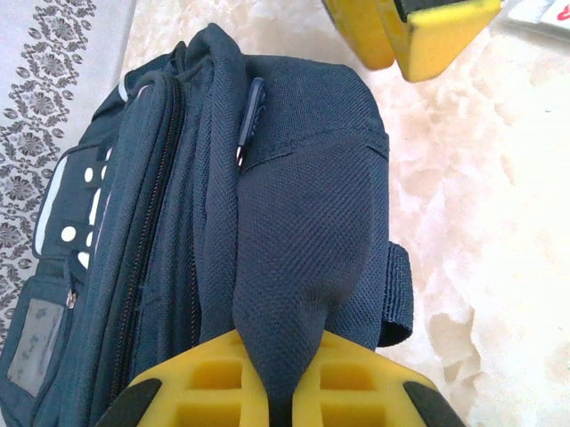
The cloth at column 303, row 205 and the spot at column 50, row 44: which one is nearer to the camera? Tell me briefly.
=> The cloth at column 303, row 205 sits closer.
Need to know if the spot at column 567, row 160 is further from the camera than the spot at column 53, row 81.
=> no
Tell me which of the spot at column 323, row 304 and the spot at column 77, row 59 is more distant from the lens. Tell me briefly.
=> The spot at column 77, row 59, I'd say.
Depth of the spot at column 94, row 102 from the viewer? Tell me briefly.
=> I'd say 519 millimeters.
